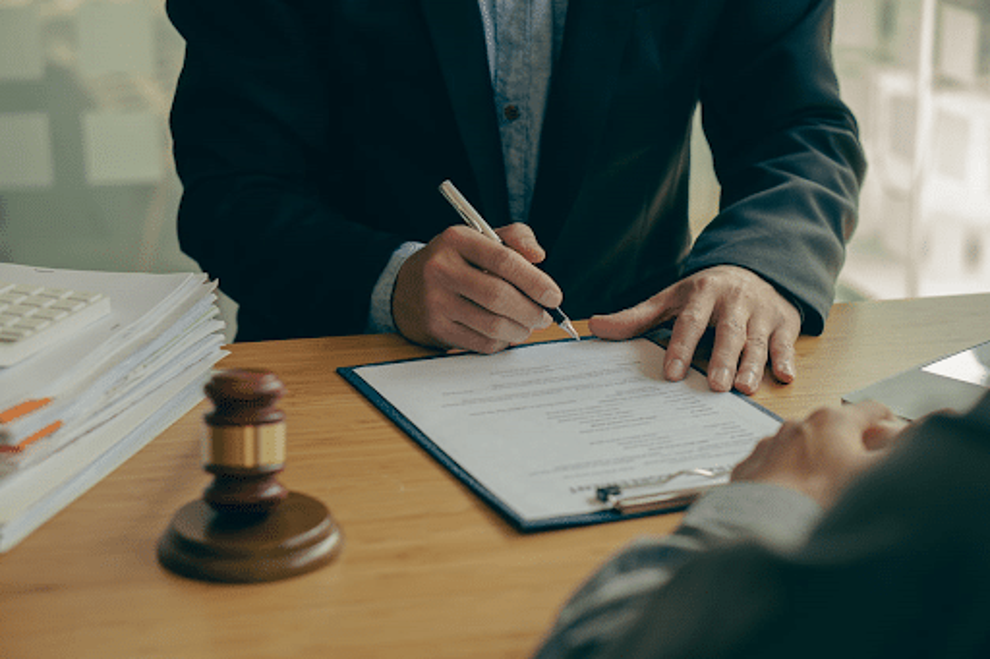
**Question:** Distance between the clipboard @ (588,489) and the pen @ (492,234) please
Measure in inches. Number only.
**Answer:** 10.9

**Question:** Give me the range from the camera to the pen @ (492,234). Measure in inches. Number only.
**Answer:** 36.5

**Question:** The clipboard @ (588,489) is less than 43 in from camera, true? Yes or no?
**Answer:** Yes

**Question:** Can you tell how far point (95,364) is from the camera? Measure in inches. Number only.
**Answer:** 28.3

